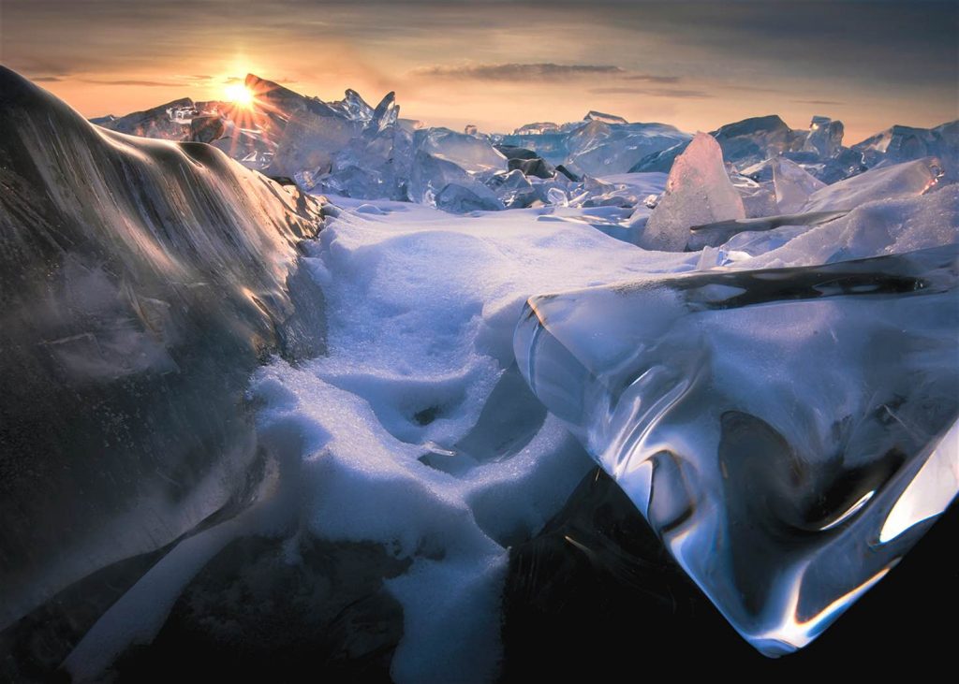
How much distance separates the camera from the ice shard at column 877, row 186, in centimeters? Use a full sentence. The range from the camera to the ice shard at column 877, row 186 is 310.7 centimeters.
